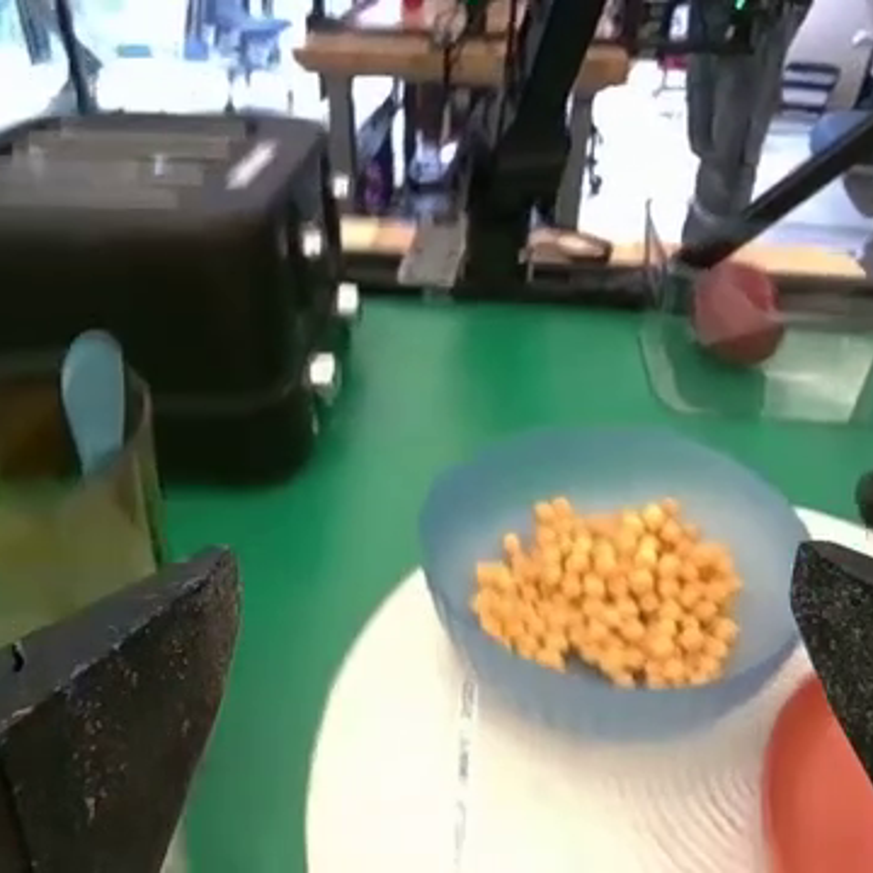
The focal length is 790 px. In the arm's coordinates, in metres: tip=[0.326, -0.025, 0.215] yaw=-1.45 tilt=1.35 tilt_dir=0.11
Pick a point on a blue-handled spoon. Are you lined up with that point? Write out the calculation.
Blue-handled spoon: pixel (90, 398)
Spot straight below the gripper: below the image
Error right in the image: about -0.106 m
Error up in the image: about 0.104 m
Image right, in the arm's axes = (cos(yaw), sin(yaw)) = (cos(-1.45), sin(-1.45)) = (0.121, -0.993)
Image up, in the arm's axes = (-sin(yaw), cos(yaw)) = (0.993, 0.121)
Move = error right * image right + error up * image up = -0.106 * (0.121, -0.993) + 0.104 * (0.993, 0.121) = (0.090, 0.118) m
Goal = tip + move = (0.326, -0.025) + (0.090, 0.118) = (0.416, 0.093) m
Length of the move = sqrt(0.090^2 + 0.118^2) = 0.148 m
Lined up (within 0.02 m)? 0.148 >= 0.02, so no
